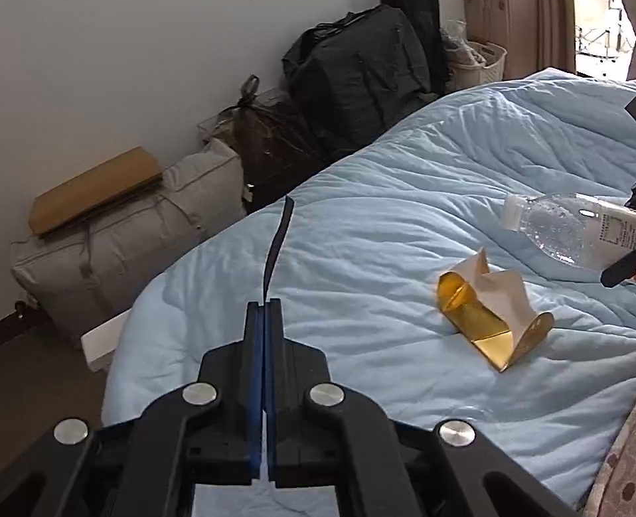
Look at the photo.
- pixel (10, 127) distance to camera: 88.1 cm
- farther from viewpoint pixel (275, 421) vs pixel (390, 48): pixel (390, 48)
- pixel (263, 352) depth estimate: 10.2 cm
